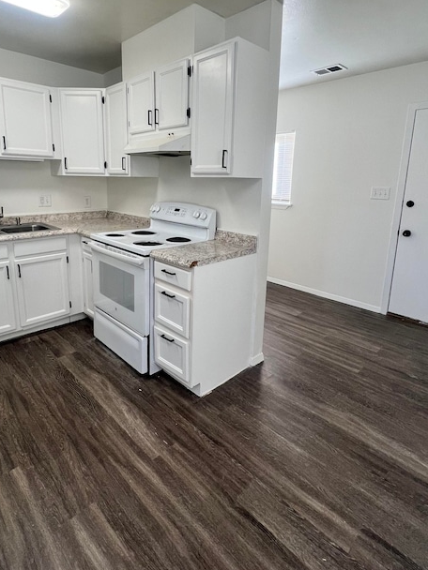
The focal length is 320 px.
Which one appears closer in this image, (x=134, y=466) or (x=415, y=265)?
(x=134, y=466)

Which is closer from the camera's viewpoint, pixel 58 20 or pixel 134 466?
pixel 134 466

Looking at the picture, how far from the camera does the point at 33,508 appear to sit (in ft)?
5.03

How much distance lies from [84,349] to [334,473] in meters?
2.03

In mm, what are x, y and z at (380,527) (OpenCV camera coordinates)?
(709, 1021, 1595)

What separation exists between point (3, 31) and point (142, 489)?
11.2 ft

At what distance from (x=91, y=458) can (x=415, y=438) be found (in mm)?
1846

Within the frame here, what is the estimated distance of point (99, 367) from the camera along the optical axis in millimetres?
2565

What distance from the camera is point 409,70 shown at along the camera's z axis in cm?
303

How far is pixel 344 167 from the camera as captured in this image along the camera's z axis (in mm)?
3676

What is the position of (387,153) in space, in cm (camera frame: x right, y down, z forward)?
(184, -144, 336)

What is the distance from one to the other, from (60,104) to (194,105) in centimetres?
164

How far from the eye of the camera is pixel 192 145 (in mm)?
2118

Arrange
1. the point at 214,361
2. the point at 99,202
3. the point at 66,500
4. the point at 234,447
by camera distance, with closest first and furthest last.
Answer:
the point at 66,500, the point at 234,447, the point at 214,361, the point at 99,202

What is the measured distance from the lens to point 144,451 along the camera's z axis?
6.11ft

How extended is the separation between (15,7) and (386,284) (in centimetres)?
420

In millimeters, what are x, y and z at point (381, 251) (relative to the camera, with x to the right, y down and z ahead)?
(1845, -410, 3655)

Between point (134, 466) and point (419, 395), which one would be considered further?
point (419, 395)

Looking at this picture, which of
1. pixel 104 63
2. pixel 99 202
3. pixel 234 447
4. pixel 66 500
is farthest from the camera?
pixel 99 202

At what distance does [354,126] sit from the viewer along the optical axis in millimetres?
3486

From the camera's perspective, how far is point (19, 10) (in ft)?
6.43

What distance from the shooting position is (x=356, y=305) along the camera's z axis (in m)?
3.98

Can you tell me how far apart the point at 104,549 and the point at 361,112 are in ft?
13.5
